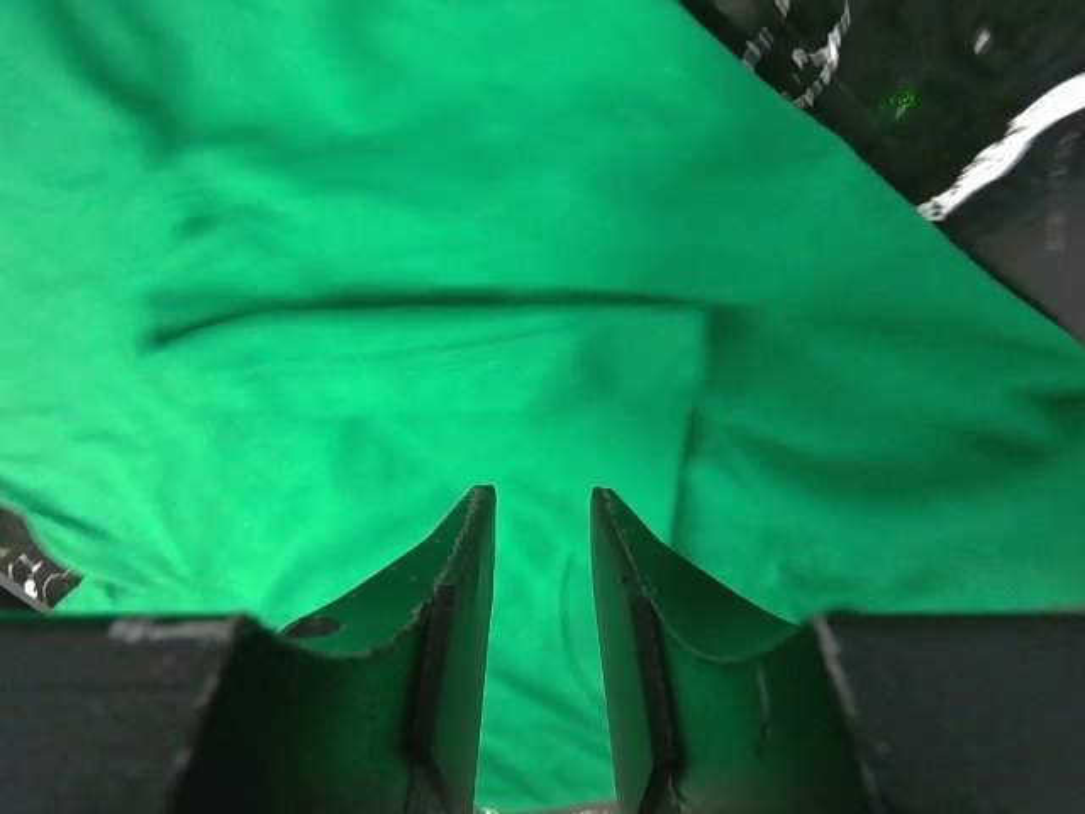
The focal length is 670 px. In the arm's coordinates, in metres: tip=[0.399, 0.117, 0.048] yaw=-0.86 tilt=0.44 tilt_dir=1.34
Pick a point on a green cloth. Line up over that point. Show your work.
Green cloth: pixel (348, 262)
Going straight down, the gripper lands at: (578, 422)
Offset right in the picture ≈ -0.063 m
Offset up in the picture ≈ 0.040 m
Picture right, in the arm's axes = (cos(yaw), sin(yaw)) = (cos(-0.86), sin(-0.86)) = (0.652, -0.758)
Picture up, in the arm's axes = (-sin(yaw), cos(yaw)) = (0.758, 0.652)
Move = offset right · picture right + offset up · picture up = -0.063 · (0.652, -0.758) + 0.040 · (0.758, 0.652) = (-0.011, 0.074) m
New position = tip + move = (0.399, 0.117) + (-0.011, 0.074) = (0.388, 0.191) m
Length of the move = √((-0.011)² + 0.074²) = 0.075 m
Lined up to begin with (within 0.02 m)? 0.075 ≥ 0.02, so no
